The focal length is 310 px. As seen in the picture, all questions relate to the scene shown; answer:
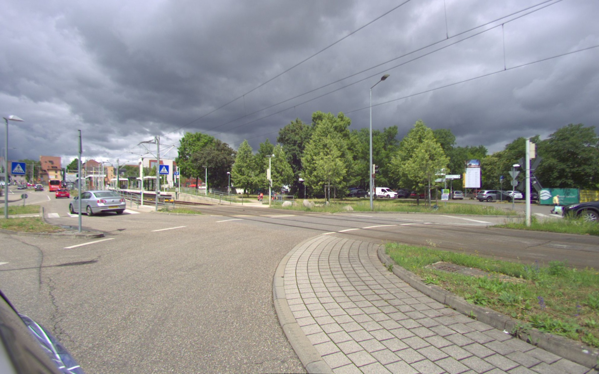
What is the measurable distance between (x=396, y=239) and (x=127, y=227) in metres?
10.5

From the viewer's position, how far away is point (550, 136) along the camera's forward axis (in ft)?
122

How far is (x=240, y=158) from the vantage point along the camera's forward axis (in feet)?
161

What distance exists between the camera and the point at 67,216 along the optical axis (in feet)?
58.6

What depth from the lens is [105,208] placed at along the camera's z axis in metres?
16.9

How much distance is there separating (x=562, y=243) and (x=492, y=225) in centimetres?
583

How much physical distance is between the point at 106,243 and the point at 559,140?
4559cm

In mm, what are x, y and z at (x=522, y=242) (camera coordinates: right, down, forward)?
(6132, 1472, 8380)

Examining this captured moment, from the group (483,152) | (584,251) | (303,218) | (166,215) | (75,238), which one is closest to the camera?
(584,251)

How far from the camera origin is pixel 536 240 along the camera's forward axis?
877cm

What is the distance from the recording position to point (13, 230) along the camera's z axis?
37.8ft

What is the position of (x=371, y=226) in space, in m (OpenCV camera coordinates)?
(3.05, 1.57, 12.43)

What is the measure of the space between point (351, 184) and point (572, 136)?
26.5 meters

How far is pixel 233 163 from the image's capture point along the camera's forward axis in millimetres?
54003

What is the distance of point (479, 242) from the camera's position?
8.39 metres

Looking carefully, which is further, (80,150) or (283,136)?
(283,136)

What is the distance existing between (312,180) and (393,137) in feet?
125

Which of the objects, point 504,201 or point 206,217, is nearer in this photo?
point 206,217

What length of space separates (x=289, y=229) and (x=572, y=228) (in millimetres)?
9586

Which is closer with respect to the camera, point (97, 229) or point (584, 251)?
point (584, 251)

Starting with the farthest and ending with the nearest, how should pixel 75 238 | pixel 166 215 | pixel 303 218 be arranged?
1. pixel 166 215
2. pixel 303 218
3. pixel 75 238

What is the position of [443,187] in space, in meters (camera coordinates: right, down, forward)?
(14.09, 0.10, 29.43)

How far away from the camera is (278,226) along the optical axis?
1241 cm
